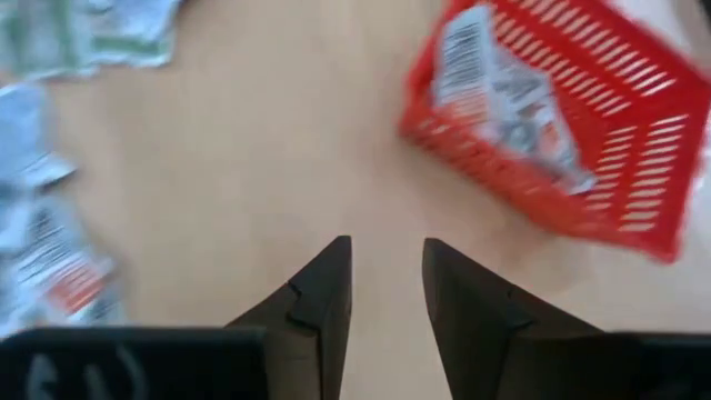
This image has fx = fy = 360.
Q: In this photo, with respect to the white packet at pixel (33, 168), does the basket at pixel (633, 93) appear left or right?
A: right
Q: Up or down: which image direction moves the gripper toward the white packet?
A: up
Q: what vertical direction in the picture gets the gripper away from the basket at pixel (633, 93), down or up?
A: down
